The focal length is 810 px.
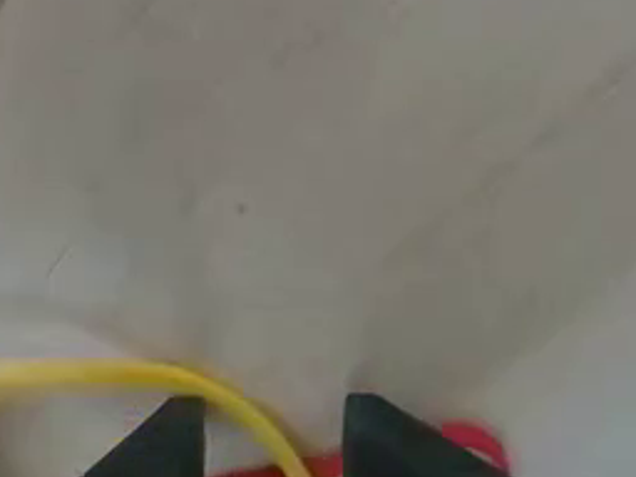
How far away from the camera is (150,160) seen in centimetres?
9.6

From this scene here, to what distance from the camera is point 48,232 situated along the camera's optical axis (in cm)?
9.9

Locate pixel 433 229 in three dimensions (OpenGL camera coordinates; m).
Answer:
(0.014, 0.001, -0.104)

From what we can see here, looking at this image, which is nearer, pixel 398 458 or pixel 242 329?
pixel 398 458

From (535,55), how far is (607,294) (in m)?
0.035

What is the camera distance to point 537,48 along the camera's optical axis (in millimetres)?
95

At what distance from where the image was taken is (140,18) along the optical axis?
0.291 feet

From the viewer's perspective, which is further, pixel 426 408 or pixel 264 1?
pixel 426 408

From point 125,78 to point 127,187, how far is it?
0.014 metres

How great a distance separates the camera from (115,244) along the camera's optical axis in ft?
0.331

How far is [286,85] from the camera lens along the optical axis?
94 mm

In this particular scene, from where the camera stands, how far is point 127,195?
98 mm

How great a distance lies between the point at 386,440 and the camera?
8.9 cm

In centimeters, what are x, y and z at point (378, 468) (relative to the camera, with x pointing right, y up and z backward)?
(0.6, -2.5, -8.9)

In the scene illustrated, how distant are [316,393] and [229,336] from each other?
1.6 centimetres

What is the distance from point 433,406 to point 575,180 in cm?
3.7

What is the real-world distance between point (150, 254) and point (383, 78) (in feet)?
0.118

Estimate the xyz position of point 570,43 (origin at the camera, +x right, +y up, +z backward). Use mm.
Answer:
(27, 21, -95)

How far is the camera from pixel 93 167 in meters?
0.096
